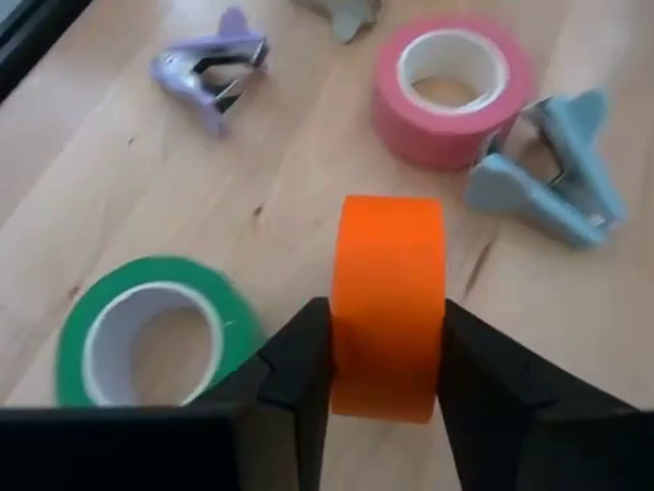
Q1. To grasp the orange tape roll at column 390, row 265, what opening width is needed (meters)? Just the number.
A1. 0.024

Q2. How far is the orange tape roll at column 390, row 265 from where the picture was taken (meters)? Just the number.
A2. 0.100

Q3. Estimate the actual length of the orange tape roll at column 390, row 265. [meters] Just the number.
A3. 0.054

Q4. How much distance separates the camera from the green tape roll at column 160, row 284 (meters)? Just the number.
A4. 0.142

